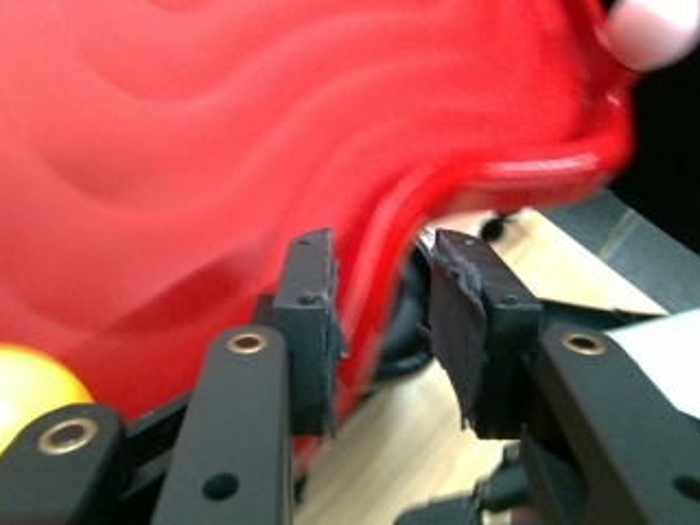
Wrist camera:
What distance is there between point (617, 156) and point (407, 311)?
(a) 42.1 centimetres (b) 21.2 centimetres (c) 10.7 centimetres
b
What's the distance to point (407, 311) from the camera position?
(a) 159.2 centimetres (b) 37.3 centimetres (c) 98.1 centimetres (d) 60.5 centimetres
b
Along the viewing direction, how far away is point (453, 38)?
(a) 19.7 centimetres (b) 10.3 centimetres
a
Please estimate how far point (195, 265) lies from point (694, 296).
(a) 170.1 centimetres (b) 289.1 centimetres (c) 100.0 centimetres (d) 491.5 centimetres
a
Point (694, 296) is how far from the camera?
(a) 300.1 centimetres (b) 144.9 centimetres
b
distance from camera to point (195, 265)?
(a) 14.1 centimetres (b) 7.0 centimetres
a
